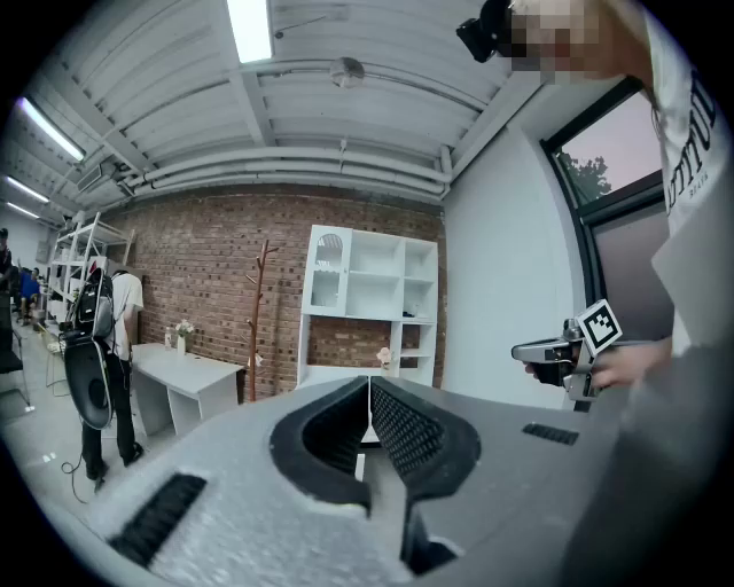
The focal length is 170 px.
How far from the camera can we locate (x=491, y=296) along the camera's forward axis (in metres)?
1.181

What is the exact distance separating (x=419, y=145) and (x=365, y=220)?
0.988 meters

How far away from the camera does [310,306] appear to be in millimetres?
1140

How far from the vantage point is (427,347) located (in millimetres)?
1351

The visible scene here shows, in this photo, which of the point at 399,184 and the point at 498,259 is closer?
the point at 498,259

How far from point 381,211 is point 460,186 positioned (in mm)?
903

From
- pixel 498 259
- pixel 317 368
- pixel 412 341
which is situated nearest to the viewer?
pixel 498 259

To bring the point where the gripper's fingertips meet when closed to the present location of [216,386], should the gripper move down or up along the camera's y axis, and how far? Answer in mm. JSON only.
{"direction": "down", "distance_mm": 581}

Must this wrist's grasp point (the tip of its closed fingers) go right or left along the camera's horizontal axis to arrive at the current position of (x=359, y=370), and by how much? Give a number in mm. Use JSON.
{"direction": "left", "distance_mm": 86}

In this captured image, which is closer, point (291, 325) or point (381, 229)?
point (291, 325)

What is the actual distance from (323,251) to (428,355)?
1.114 meters

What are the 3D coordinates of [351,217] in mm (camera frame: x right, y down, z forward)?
(-169, -754, 1615)

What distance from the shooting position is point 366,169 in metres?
1.377

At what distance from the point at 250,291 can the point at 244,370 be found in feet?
2.366

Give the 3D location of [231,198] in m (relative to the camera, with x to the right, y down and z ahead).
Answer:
(-1.465, -1.017, 1.429)

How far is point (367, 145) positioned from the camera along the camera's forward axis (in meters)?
1.453

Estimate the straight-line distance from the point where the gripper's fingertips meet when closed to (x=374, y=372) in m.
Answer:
1.428

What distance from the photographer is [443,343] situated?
1625 mm

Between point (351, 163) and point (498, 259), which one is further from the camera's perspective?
point (351, 163)

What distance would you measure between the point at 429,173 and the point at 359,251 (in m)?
0.941

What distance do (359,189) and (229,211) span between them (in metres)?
1.382

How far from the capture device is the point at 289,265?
1.467 m

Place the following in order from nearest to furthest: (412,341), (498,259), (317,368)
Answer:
1. (498,259)
2. (317,368)
3. (412,341)

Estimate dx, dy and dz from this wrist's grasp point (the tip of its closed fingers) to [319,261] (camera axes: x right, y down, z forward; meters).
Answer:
(-0.356, -0.281, 1.079)

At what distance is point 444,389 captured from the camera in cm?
155.0

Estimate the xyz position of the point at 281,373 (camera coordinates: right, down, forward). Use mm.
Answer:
(-764, 695, 1357)

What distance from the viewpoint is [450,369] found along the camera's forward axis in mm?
1529
